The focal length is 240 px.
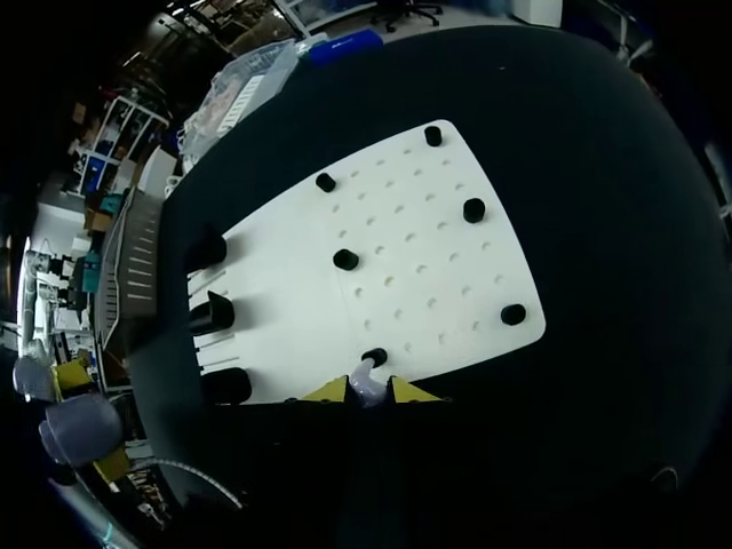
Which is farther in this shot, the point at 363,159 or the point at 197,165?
the point at 197,165

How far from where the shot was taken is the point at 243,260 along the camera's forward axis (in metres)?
0.185

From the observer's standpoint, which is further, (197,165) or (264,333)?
(197,165)

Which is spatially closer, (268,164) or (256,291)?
(256,291)

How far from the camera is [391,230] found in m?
0.143

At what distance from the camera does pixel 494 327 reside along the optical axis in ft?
0.389

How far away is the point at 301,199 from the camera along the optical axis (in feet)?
0.554

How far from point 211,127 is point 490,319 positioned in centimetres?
88.9

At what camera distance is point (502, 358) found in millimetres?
120

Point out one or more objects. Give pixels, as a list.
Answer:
- earbud [366,386]

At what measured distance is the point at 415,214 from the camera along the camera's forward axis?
0.139m

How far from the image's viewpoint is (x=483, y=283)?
0.403 feet

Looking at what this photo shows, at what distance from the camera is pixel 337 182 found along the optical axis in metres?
0.159

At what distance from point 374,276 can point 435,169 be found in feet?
0.258

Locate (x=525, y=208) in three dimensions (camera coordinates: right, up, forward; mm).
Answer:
(97, 49, 123)

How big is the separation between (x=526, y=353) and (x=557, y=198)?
102 mm

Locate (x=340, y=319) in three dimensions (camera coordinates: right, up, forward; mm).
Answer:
(-19, -20, 149)

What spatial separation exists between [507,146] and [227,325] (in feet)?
0.825
